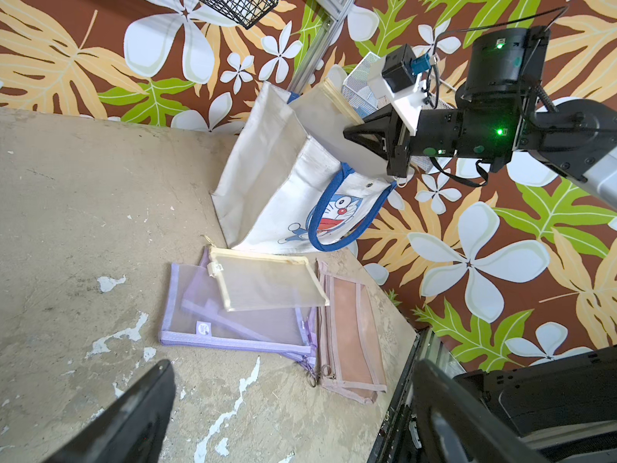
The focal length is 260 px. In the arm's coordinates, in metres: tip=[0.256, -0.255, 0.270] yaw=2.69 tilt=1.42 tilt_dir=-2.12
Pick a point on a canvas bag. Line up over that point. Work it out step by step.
Canvas bag: at (274, 160)
Where the gripper would land: below the image
Offset right in the image ≈ 0.011 m
Offset up in the image ≈ 0.346 m
Image right, in the arm's axes = (cos(yaw), sin(yaw)) = (cos(2.69), sin(2.69)) = (-0.900, 0.436)
Image up, in the arm's axes = (-sin(yaw), cos(yaw)) = (-0.436, -0.900)
Move = offset right * image right + offset up * image up = 0.011 * (-0.900, 0.436) + 0.346 * (-0.436, -0.900) = (-0.161, -0.307) m
Target = tip + move = (0.256, -0.255) + (-0.161, -0.307) = (0.095, -0.562) m
Length of the move = sqrt((-0.161)^2 + (-0.307)^2) = 0.347 m
Lined up to begin with (within 0.02 m)? 0.347 >= 0.02, so no
